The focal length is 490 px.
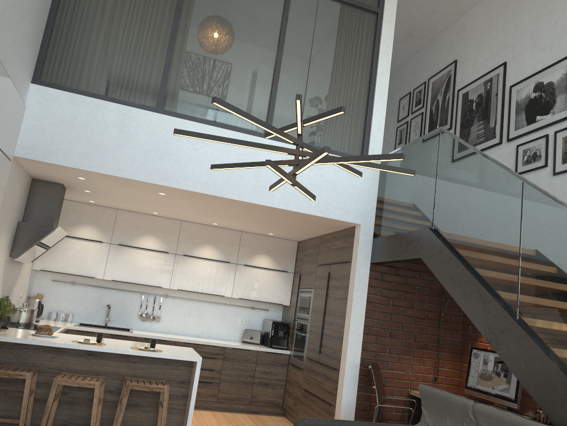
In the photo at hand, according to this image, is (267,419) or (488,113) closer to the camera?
(488,113)

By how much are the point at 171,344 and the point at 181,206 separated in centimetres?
186

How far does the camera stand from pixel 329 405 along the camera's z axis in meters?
5.18

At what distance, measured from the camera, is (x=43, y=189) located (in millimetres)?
5308

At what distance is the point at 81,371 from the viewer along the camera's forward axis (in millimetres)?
4503

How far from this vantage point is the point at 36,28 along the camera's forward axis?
14.3 ft

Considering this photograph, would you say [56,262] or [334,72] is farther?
[56,262]

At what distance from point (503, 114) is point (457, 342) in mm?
2588

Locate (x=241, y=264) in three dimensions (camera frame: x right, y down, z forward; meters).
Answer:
(-0.59, 0.74, 6.98)

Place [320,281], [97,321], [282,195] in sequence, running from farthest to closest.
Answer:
[97,321], [320,281], [282,195]

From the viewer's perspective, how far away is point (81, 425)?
444cm

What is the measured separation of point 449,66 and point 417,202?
9.76 ft

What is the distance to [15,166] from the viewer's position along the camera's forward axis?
4.55 metres

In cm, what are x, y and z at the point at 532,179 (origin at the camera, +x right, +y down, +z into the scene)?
(248, -33, 489)

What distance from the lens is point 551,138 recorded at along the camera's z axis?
4.76 metres

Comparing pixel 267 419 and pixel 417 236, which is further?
pixel 267 419

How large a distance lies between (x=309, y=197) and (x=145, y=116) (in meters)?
2.79

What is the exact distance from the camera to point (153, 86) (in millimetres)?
4898

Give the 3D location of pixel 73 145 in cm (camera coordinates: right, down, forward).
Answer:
(-195, -63, 455)

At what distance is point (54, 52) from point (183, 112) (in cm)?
130

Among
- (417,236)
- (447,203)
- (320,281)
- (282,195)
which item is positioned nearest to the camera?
(447,203)

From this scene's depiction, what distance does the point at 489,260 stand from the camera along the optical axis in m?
3.57

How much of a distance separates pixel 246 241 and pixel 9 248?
306 cm
